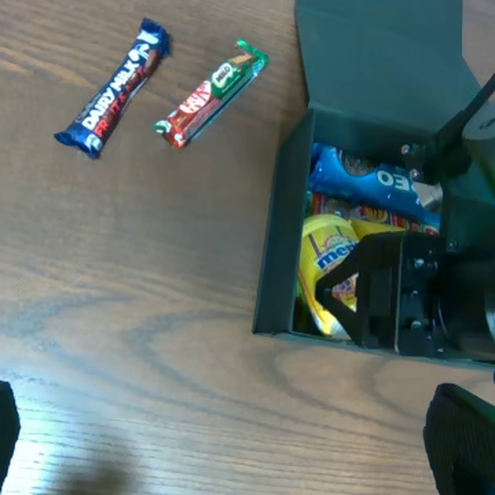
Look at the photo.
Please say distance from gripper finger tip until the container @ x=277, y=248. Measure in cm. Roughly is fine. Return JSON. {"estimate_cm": 29}
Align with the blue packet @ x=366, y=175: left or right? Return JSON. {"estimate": "right"}
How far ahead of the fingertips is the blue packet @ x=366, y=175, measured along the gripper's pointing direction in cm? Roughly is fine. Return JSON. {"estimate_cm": 31}
